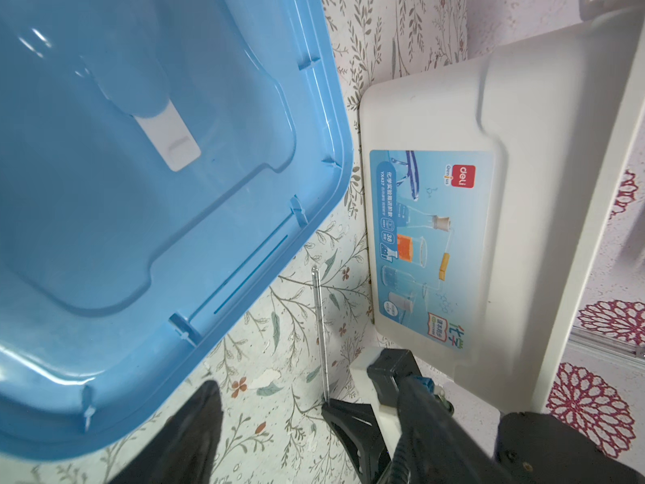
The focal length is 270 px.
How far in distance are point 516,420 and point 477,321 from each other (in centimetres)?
7.0

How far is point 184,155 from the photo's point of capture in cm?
13.7

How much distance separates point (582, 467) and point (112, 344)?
0.839 feet

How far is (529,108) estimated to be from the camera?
15.8 cm

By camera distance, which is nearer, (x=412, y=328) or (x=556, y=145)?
(x=556, y=145)

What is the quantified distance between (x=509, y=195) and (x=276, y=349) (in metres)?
0.203

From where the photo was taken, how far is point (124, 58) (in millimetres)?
111

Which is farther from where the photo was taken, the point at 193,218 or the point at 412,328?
the point at 412,328

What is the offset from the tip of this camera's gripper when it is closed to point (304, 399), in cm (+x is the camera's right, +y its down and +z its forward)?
(-1.4, 9.8, 17.9)

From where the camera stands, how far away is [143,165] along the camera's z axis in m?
0.124

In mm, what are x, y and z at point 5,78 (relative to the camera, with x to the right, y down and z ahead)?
(-109, -53, 88)

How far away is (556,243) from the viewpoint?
17.2 centimetres

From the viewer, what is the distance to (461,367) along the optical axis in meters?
0.270

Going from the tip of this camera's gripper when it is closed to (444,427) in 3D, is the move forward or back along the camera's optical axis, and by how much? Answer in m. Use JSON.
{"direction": "back", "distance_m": 0.025}

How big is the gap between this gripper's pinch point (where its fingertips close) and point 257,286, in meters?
0.099

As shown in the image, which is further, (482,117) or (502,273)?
(502,273)

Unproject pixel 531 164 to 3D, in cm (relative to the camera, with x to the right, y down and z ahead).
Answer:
(12.5, -4.4, 16.7)

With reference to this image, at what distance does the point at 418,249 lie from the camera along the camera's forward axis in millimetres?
251

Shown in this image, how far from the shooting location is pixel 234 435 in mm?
210

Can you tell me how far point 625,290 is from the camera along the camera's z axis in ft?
2.082

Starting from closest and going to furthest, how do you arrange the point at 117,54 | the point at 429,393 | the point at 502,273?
the point at 429,393, the point at 117,54, the point at 502,273

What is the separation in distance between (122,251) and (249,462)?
0.668 ft

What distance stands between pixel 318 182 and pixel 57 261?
0.529ft

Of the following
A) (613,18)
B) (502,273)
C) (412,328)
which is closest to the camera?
(613,18)

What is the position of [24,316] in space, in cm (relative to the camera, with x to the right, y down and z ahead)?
(-11.9, 2.8, 10.4)

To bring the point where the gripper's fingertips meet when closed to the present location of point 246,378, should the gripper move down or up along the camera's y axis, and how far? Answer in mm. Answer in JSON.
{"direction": "down", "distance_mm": 49}

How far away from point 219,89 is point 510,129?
172 millimetres
